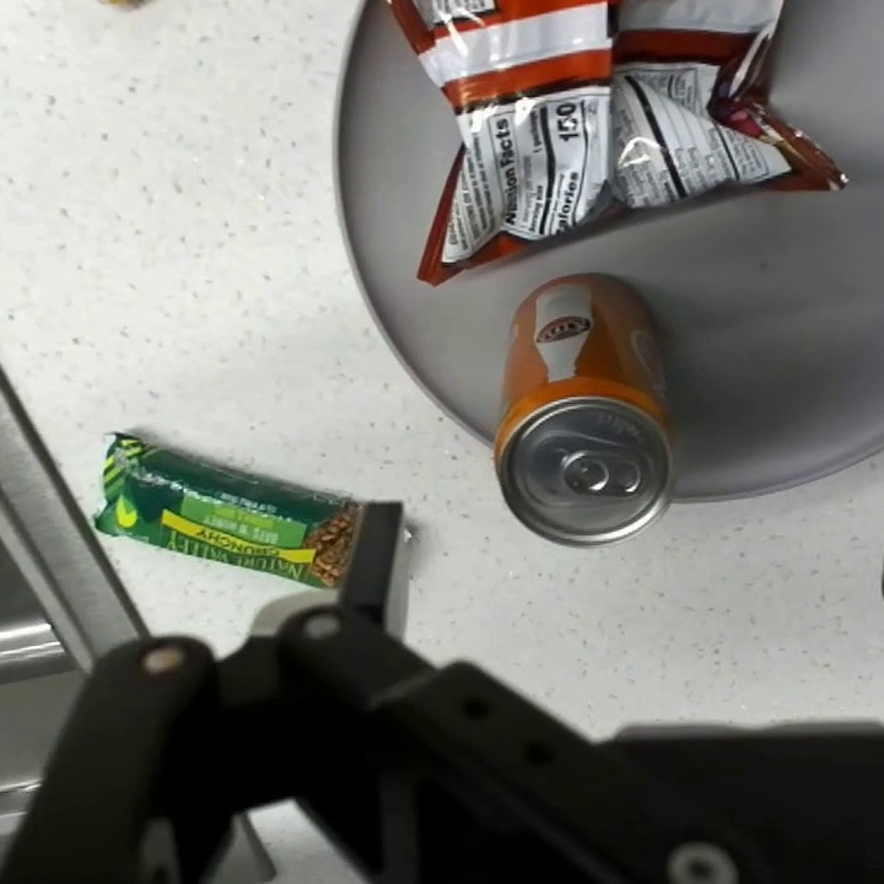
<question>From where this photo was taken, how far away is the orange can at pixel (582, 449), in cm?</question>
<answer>26.7</answer>
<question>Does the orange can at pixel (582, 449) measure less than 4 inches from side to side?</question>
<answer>yep</answer>
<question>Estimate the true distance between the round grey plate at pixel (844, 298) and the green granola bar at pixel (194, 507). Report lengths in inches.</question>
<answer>10.7</answer>
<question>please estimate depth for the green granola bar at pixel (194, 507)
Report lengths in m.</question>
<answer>0.377</answer>
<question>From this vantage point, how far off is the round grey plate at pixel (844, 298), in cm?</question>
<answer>34.2</answer>
